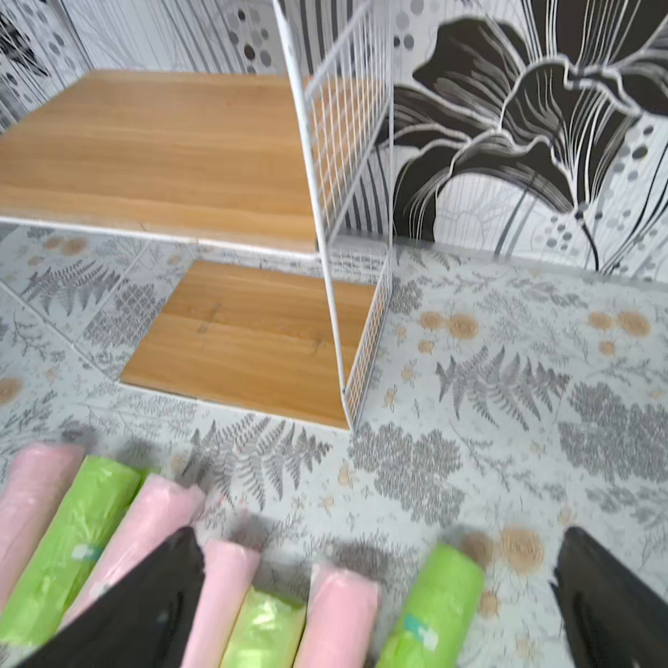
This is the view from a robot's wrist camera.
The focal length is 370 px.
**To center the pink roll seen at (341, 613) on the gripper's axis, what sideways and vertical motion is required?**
The sideways and vertical offset from the gripper's axis to the pink roll seen at (341, 613) is 31 mm left and 228 mm down.

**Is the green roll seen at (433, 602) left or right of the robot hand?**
For the green roll seen at (433, 602), it's right.

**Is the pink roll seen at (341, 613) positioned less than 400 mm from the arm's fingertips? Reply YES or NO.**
YES

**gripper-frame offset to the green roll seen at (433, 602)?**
The gripper should go 41 mm right, 220 mm down and 114 mm forward.

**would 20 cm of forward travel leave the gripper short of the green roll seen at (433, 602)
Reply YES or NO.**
NO

